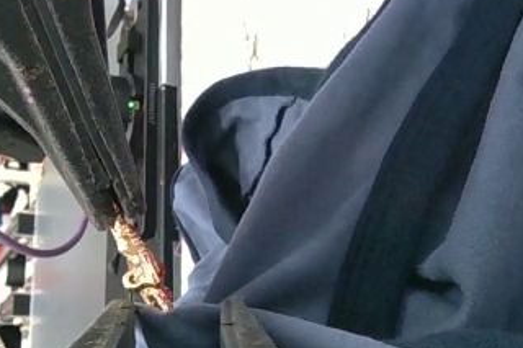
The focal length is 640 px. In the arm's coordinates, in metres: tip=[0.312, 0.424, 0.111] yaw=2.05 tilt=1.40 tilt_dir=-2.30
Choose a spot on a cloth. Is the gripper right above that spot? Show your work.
Cloth: pixel (415, 206)
Going straight down, the gripper lands at: (208, 314)
Offset right in the picture ≈ 0.024 m
Offset up in the picture ≈ 0.026 m
Picture right, in the arm's axes = (cos(yaw), sin(yaw)) = (cos(2.05), sin(2.05)) = (-0.461, 0.887)
Picture up, in the arm's axes = (-sin(yaw), cos(yaw)) = (-0.887, -0.461)
Move = offset right × picture right + offset up × picture up = 0.024 × (-0.461, 0.887) + 0.026 × (-0.887, -0.461) = (-0.034, 0.009) m
Target = tip + move = (0.312, 0.424) + (-0.034, 0.009) = (0.278, 0.433) m
Length of the move = √((-0.034)² + 0.009²) = 0.035 m
Lined up (within 0.02 m)? 0.035 ≥ 0.02, so no
